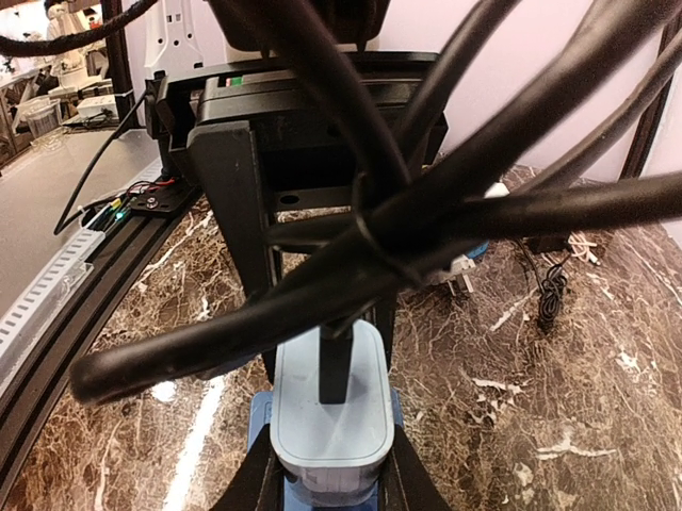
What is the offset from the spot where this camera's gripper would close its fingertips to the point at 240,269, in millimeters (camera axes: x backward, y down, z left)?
(-6, -48, 26)

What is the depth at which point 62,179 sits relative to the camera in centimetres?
47.8

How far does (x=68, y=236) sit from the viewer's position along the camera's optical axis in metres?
0.359

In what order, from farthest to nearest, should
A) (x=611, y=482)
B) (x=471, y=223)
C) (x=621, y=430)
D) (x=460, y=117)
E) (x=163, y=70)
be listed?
(x=460, y=117) → (x=163, y=70) → (x=621, y=430) → (x=611, y=482) → (x=471, y=223)

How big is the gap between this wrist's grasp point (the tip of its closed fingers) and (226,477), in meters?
0.136

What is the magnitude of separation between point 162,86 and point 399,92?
0.257 ft

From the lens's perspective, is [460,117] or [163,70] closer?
[163,70]

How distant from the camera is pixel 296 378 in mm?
90

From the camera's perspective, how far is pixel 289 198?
0.147 metres

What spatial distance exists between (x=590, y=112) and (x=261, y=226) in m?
0.682

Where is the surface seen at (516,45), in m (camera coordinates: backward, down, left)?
(-0.470, -0.341, -0.299)

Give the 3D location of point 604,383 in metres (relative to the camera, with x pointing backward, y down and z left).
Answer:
(-0.228, 0.104, -0.224)

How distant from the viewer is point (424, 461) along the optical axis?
195 mm

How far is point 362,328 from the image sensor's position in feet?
0.324

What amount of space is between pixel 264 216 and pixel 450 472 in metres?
0.191

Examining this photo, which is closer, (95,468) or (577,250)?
(95,468)

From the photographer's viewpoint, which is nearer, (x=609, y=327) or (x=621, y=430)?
(x=621, y=430)

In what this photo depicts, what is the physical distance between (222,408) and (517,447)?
198mm

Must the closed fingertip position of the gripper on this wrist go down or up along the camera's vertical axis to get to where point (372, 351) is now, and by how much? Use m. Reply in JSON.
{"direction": "up", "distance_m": 0.027}

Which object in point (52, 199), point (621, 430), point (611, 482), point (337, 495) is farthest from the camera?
point (52, 199)

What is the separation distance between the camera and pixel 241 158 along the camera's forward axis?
98 millimetres

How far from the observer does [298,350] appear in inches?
3.78

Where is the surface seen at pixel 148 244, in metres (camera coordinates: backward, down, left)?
(-0.356, -0.013, 0.193)

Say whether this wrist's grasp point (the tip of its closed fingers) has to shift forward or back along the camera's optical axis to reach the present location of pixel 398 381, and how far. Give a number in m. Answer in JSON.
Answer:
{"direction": "forward", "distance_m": 0.149}

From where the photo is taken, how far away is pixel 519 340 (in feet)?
0.880

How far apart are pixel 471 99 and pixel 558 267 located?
345 millimetres

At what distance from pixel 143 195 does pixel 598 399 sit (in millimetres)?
523
